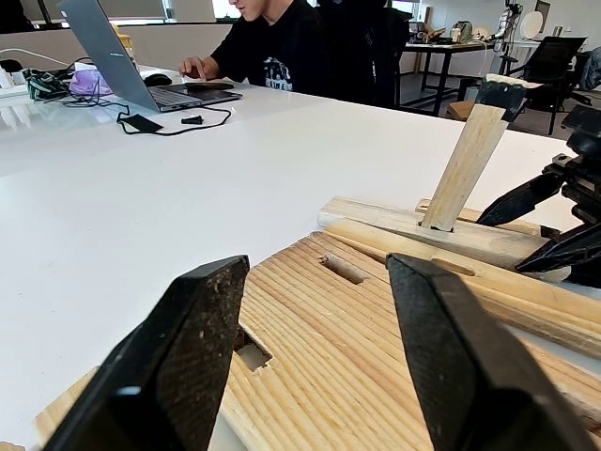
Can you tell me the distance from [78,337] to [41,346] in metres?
0.022

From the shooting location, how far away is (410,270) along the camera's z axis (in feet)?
0.262

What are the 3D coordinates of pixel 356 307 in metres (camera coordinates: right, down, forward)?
(0.032, 0.043, 0.188)

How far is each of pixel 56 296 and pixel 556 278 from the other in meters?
0.405

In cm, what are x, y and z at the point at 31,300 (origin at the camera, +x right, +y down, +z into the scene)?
(-22.1, 4.6, 22.6)

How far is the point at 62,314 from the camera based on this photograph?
215 millimetres

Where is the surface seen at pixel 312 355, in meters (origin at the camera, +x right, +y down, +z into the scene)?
(0.002, 0.063, 0.159)

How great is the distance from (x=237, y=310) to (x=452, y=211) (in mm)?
225

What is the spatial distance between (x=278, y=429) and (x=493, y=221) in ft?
0.879

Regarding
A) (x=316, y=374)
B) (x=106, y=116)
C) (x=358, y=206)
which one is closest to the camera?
(x=316, y=374)

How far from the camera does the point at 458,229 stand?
0.866 feet

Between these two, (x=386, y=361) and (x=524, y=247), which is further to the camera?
(x=524, y=247)

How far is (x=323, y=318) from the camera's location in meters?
0.181

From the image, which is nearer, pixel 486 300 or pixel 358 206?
pixel 486 300

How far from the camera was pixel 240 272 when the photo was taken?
0.095 m

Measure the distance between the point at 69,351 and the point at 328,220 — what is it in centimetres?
23.3

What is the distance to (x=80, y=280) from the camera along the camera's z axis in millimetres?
244

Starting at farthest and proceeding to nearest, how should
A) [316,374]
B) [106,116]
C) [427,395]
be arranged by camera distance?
[106,116] → [316,374] → [427,395]

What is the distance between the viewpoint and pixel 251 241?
29.5cm

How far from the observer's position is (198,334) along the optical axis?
0.212 feet

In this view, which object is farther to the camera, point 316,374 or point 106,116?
point 106,116

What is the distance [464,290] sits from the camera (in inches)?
2.64

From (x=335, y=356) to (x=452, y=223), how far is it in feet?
0.560
